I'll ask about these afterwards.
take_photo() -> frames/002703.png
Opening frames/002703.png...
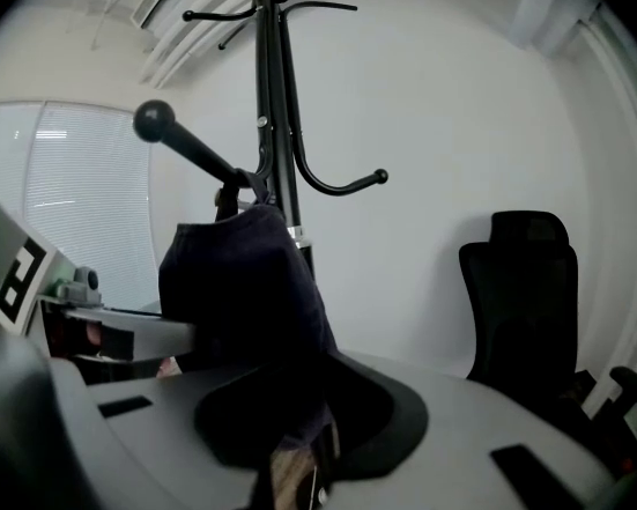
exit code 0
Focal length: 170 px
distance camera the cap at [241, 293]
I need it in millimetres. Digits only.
100

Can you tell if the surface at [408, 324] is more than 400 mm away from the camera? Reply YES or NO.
YES

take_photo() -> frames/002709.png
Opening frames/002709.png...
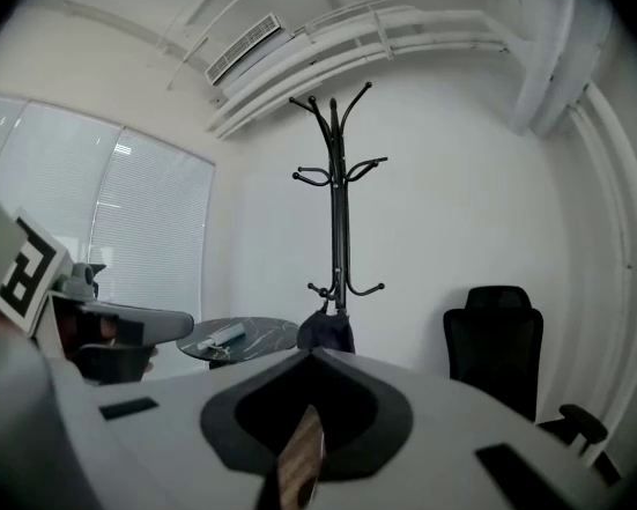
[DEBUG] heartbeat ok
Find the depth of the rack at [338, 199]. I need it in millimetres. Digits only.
491

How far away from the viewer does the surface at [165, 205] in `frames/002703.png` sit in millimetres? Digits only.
1194

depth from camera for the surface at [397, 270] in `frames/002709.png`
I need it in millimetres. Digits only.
975

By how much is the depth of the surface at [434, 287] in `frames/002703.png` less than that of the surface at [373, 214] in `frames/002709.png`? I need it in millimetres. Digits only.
396

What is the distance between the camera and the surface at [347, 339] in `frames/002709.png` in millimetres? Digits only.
360

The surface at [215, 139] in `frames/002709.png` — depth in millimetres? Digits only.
1708

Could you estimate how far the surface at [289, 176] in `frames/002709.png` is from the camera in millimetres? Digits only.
1486

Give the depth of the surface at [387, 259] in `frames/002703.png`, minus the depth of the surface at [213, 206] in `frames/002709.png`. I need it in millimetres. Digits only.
-964

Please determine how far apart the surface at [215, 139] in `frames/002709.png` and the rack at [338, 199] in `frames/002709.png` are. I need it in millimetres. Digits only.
2174

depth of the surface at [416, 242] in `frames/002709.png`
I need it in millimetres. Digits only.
936

